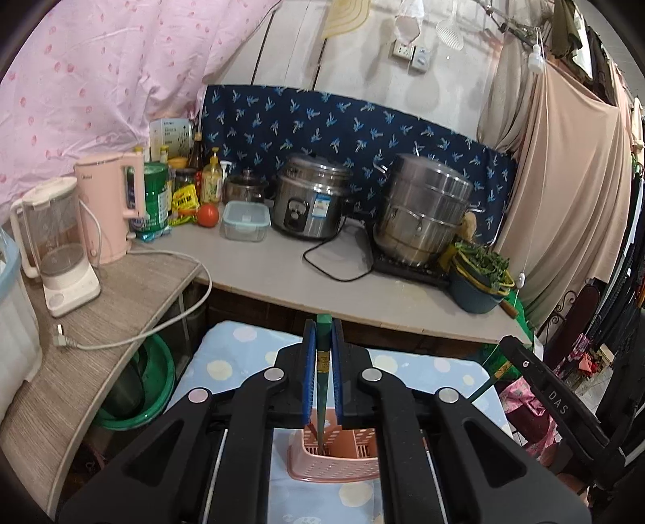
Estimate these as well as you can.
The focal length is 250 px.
From the look of it, the green basin is 50.1 centimeters from the camera.
Of the blue dotted tablecloth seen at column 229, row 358 and the steel steamer pot, the shallower in depth is the blue dotted tablecloth.
Comparing the pink perforated utensil basket with the grey counter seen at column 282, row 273, the object at greater depth is the grey counter.
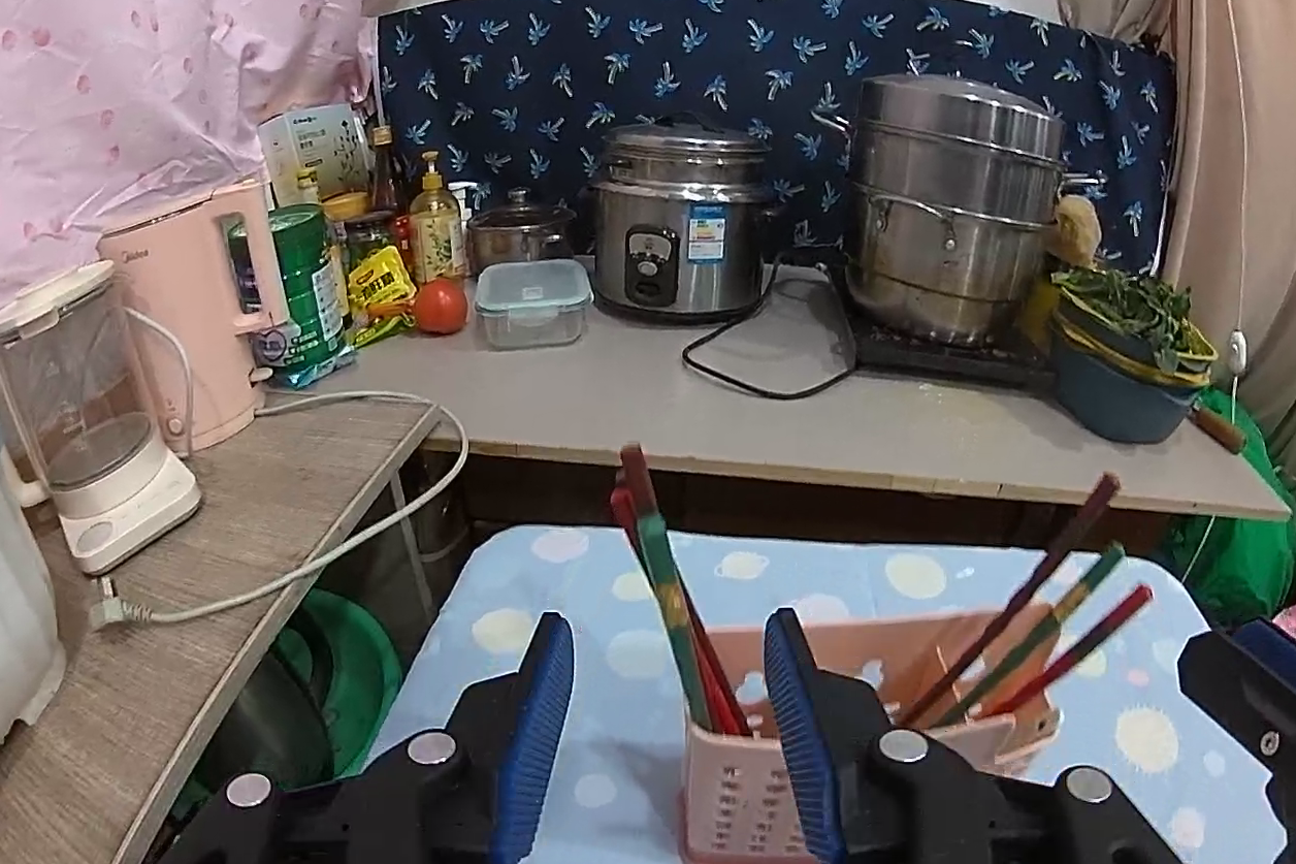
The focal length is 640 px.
From the look of it, the rice cooker is 76.6 centimeters from the camera.
Of the grey counter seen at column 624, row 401 and the side shelf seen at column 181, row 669, the shallower in depth is the side shelf.
Comparing the lidded food box with the pink perforated utensil holder, the object at greater depth is the lidded food box.
